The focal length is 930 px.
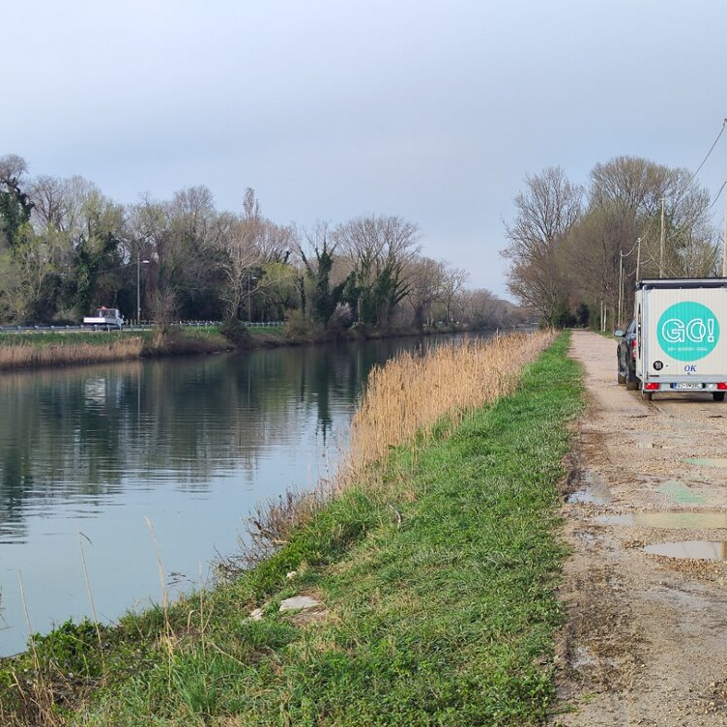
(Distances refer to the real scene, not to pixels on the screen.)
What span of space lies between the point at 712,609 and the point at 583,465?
219 inches

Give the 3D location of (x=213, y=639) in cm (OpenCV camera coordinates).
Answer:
(-99, 182, 609)

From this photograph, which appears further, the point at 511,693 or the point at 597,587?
the point at 597,587

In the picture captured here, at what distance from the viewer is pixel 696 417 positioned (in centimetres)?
1662

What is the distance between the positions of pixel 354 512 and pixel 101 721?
528 cm

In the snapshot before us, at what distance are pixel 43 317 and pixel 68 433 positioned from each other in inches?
1651

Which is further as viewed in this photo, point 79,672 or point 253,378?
point 253,378

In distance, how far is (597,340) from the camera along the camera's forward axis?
54.4 metres

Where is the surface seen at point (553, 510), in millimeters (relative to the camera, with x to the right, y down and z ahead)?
(1808, 1403, 8819)

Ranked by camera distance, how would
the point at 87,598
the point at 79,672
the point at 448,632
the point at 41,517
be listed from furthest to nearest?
the point at 41,517, the point at 87,598, the point at 79,672, the point at 448,632

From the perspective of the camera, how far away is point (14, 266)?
207 ft

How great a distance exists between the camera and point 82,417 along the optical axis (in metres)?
28.6

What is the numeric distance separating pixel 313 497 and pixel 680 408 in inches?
362

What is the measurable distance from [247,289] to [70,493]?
6201 centimetres

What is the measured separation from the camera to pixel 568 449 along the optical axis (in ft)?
41.0

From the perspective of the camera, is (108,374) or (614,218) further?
(614,218)

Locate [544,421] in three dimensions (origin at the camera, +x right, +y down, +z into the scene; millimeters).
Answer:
(2987, 964, 15284)

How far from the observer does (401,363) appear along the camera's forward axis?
23273 millimetres

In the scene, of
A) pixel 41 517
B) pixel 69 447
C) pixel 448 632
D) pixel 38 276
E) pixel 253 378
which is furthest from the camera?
pixel 38 276

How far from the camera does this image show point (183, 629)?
24.6ft

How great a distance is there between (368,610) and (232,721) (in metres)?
1.88

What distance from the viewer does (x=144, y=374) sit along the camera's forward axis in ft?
148

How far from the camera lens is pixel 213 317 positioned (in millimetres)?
78837
